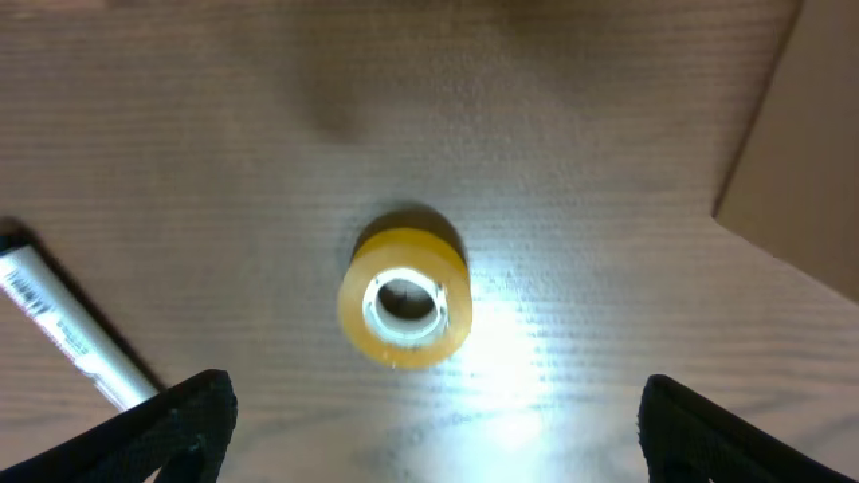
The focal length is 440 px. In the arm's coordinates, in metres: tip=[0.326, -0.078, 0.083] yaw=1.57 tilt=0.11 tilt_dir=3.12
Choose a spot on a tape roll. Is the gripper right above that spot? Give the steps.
Tape roll: at (407, 255)
Spot straight below the gripper: (430, 264)
Offset right in the picture ≈ -0.009 m
Offset up in the picture ≈ 0.003 m
Picture right, in the arm's axes = (cos(yaw), sin(yaw)) = (cos(1.57), sin(1.57)) = (0.001, 1.000)
Picture up, in the arm's axes = (-sin(yaw), cos(yaw)) = (-1.000, 0.001)
Move = offset right × picture right + offset up × picture up = -0.009 × (0.001, 1.000) + 0.003 × (-1.000, 0.001) = (-0.003, -0.009) m
Goal = tip + move = (0.326, -0.078) + (-0.003, -0.009) = (0.323, -0.087) m
Distance to move = √((-0.003)² + (-0.009)²) = 0.009 m
Lined up (within 0.02 m)? 0.009 < 0.02, so yes
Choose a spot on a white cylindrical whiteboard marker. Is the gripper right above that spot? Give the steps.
White cylindrical whiteboard marker: at (31, 283)
Spot straight below the gripper: (430, 264)
Offset right in the picture ≈ -0.166 m
Offset up in the picture ≈ -0.014 m
Picture right, in the arm's axes = (cos(yaw), sin(yaw)) = (cos(1.57), sin(1.57)) = (0.001, 1.000)
Picture up, in the arm's axes = (-sin(yaw), cos(yaw)) = (-1.000, 0.001)
Move = offset right × picture right + offset up × picture up = -0.166 × (0.001, 1.000) + (-0.014) × (-1.000, 0.001) = (0.014, -0.166) m
Goal = tip + move = (0.326, -0.078) + (0.014, -0.166) = (0.340, -0.244) m
Distance to move = √(0.014² + (-0.166)²) = 0.167 m
Lined up (within 0.02 m)? 0.167 ≥ 0.02, so no
